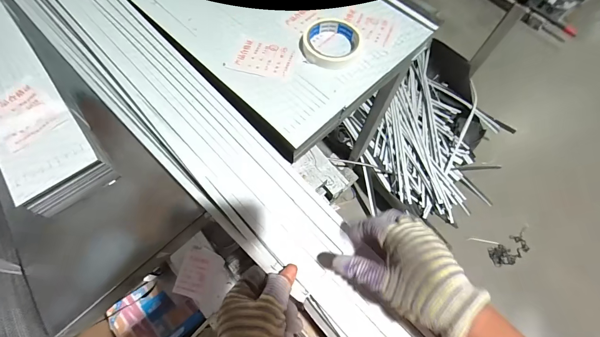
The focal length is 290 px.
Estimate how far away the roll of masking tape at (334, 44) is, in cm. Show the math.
Endpoints: (299, 43), (362, 43)
Physical size ≈ 10.0 cm
Size in the image = 362 − 299 = 63 px
Depth = focal length × physical size / size in the image = 290 × 10.0 / 63 = 46.0 cm
